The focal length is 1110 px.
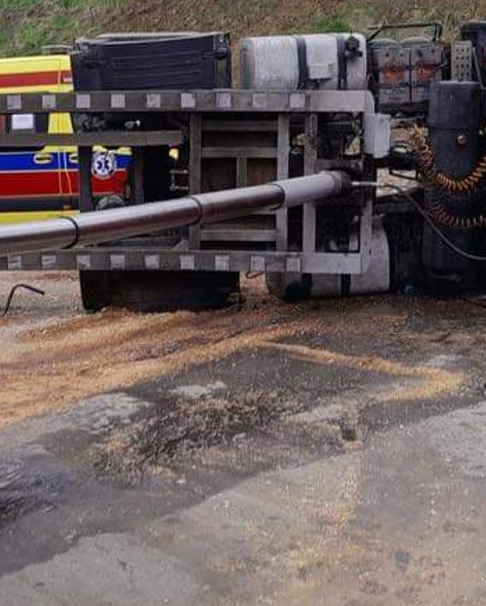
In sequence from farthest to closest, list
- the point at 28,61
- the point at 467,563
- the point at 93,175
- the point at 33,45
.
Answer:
1. the point at 33,45
2. the point at 28,61
3. the point at 93,175
4. the point at 467,563

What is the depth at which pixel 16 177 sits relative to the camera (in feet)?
32.5

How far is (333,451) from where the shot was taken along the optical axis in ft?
14.7

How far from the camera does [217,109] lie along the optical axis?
6.55 m

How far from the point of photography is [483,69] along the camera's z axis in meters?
7.28

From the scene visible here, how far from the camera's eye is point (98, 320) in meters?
7.42

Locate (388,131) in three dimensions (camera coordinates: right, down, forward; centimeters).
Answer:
(90, -106, 679)

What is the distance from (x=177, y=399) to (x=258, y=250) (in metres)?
1.73

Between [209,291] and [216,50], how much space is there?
158 centimetres

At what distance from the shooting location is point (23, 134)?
666 cm

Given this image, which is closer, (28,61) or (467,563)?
(467,563)

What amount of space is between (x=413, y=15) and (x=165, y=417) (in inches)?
808

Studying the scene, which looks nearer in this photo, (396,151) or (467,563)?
(467,563)

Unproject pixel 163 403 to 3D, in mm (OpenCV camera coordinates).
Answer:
(-360, 452, 5196)

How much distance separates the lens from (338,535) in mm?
3681

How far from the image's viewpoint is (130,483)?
422cm

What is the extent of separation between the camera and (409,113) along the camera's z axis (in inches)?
287

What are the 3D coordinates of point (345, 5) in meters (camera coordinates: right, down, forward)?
(2.46, -7.17, 26.26)

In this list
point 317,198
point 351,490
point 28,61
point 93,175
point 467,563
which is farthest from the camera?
point 28,61

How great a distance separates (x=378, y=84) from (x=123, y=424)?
3.37 metres

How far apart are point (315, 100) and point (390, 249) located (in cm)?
129

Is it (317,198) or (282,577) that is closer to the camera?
(282,577)

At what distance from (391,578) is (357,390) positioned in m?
2.02
